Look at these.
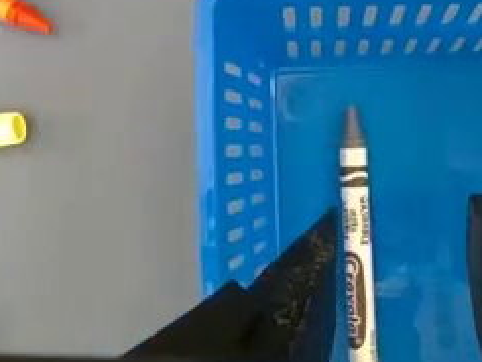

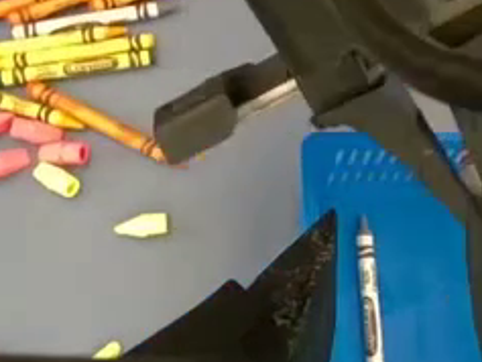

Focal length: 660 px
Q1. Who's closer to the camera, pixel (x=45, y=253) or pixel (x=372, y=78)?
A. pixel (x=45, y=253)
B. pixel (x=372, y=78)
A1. B. pixel (x=372, y=78)

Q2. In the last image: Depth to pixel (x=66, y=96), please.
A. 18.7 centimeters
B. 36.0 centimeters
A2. B. 36.0 centimeters

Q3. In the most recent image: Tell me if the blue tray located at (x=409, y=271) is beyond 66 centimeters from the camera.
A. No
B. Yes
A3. A. No

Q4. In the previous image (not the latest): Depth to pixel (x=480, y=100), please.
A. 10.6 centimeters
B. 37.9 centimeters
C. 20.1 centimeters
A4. C. 20.1 centimeters

